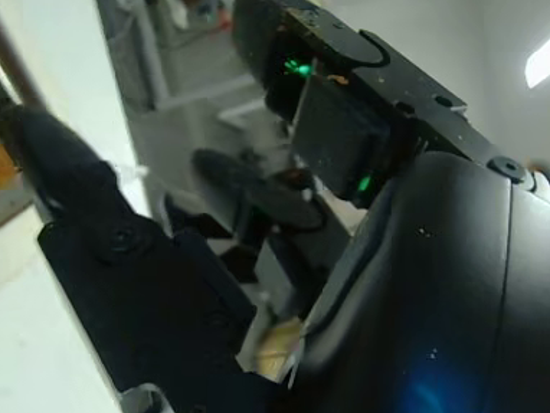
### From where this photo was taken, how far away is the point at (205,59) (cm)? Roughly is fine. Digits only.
287

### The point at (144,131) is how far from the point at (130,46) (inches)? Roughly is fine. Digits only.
19

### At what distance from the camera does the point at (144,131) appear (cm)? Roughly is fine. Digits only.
242

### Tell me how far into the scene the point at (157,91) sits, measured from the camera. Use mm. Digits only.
2593

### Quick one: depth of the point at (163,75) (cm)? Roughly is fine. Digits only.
268

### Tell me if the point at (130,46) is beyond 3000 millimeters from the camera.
No

